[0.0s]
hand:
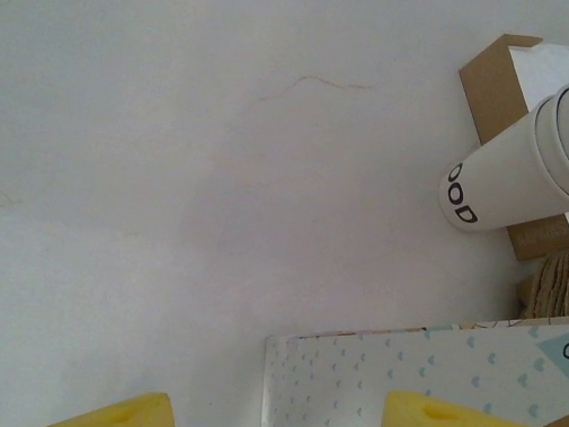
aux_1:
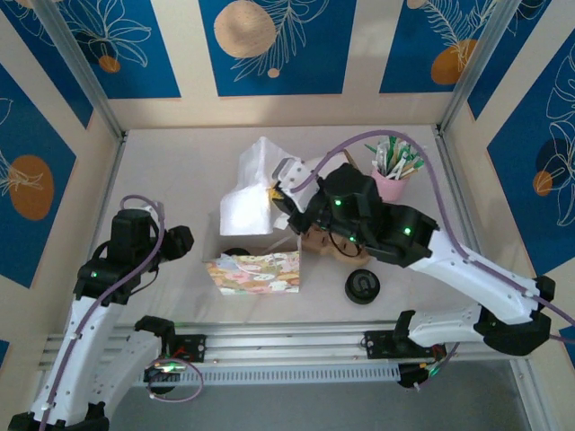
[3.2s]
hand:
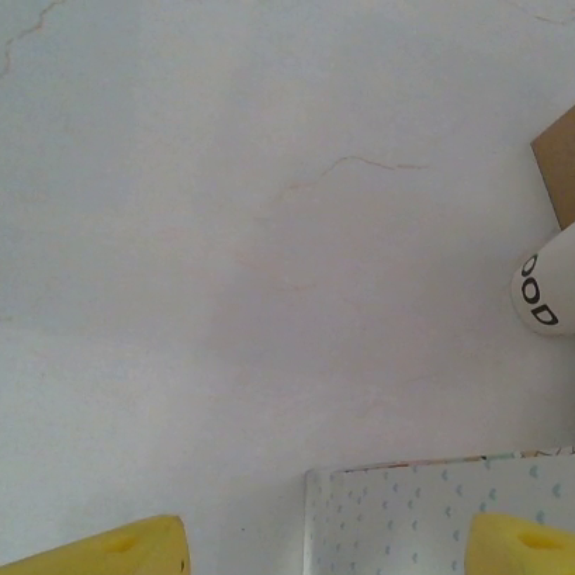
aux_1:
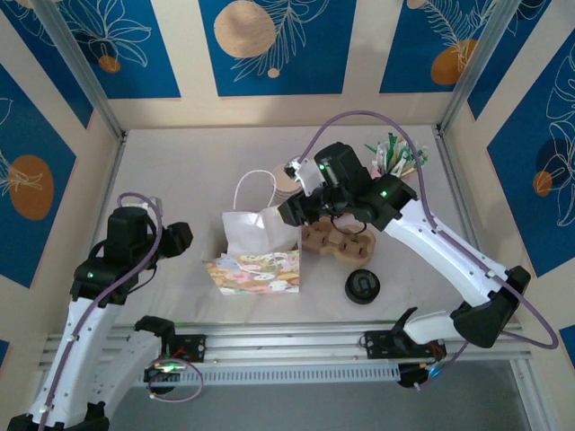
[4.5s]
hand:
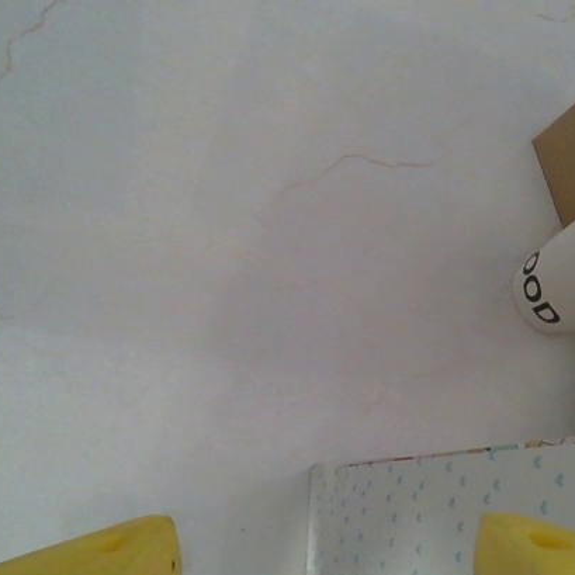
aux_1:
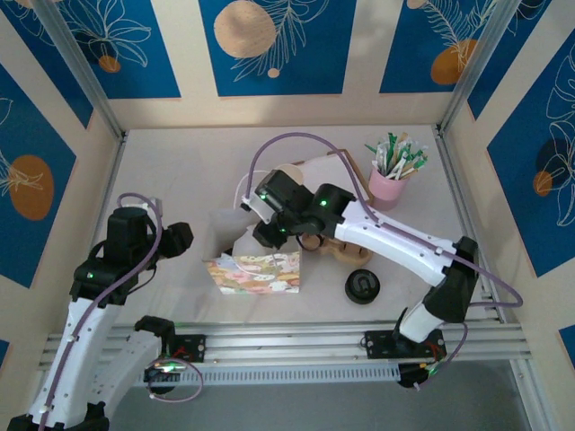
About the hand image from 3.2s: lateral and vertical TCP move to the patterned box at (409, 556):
31 millimetres to the right, 86 millimetres down
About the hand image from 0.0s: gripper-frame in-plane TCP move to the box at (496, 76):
208 millimetres to the right, 40 millimetres up
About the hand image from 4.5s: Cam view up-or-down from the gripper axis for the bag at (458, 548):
down
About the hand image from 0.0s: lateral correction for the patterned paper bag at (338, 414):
right
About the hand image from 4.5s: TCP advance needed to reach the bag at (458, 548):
61 millimetres
